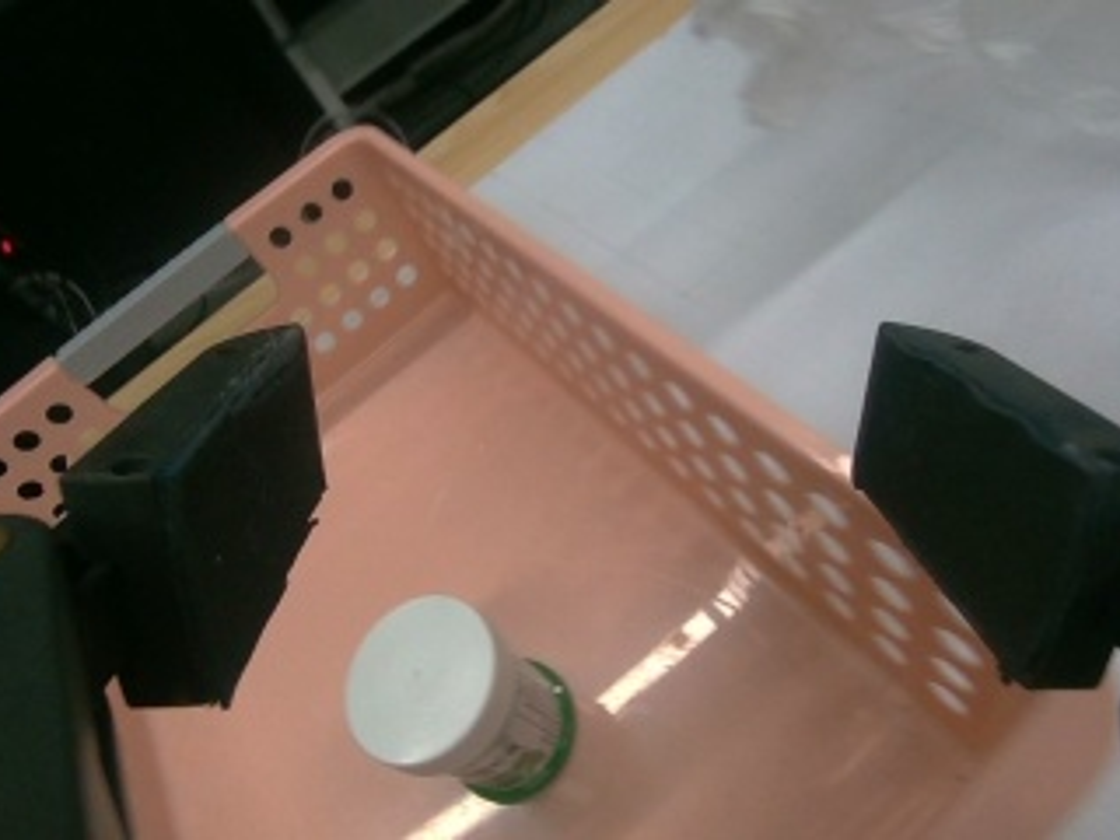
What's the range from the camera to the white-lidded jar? roughly 17.1 centimeters
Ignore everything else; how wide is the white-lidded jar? roughly 3.4 centimeters
